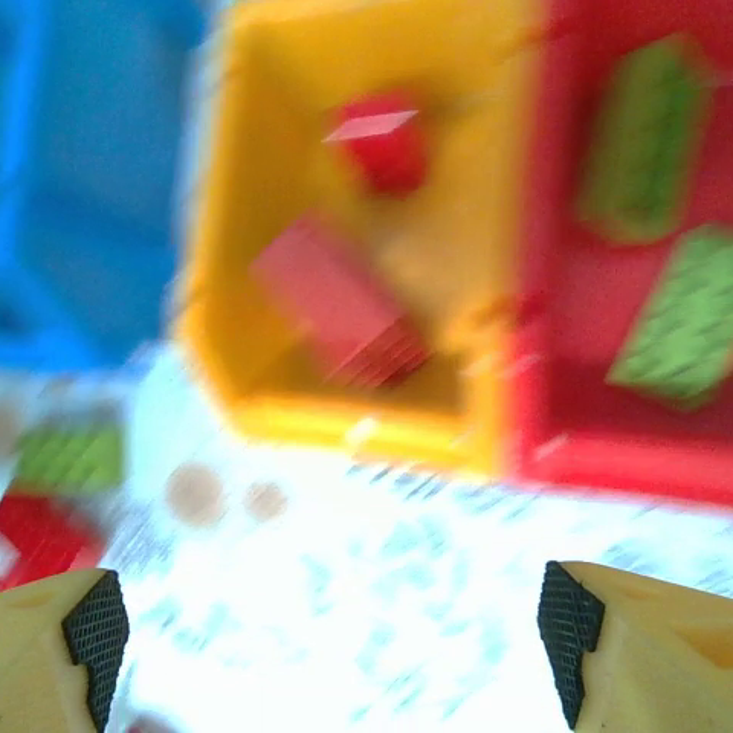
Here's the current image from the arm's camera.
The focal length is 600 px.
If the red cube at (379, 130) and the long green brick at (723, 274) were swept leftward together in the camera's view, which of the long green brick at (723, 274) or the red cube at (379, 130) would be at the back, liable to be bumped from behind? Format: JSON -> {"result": "the long green brick"}
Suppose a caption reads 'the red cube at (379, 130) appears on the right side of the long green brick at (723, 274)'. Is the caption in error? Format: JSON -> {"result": "yes"}
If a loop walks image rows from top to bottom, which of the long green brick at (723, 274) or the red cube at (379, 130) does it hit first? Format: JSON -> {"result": "the red cube"}
